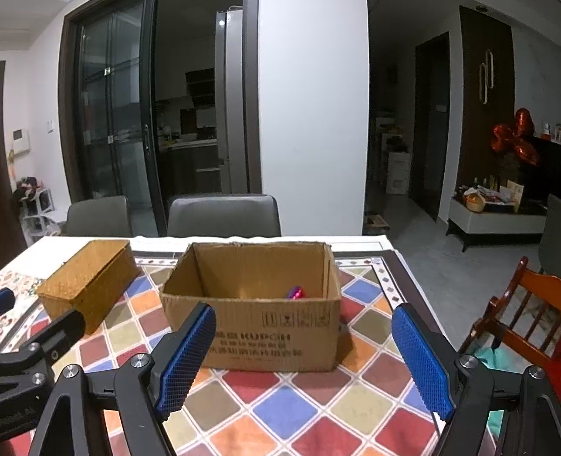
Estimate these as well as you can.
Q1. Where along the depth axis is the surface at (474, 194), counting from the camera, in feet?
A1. 6.0 feet

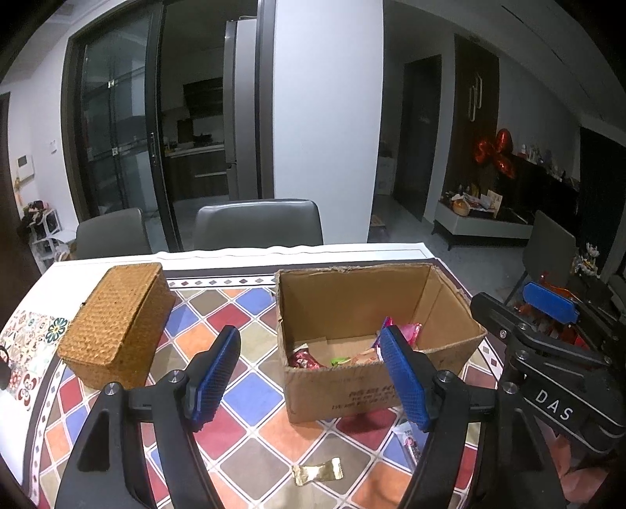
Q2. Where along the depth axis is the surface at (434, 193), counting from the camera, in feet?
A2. 7.7 feet

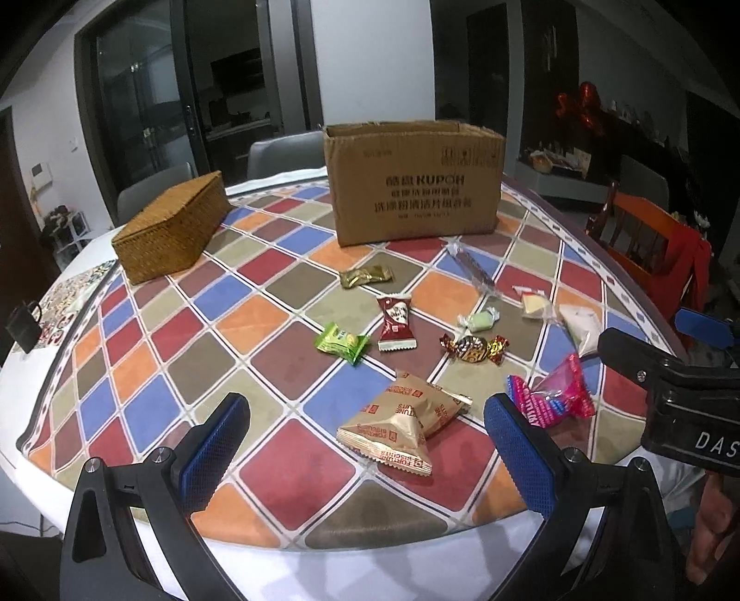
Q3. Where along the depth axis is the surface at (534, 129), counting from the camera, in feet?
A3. 6.0 feet

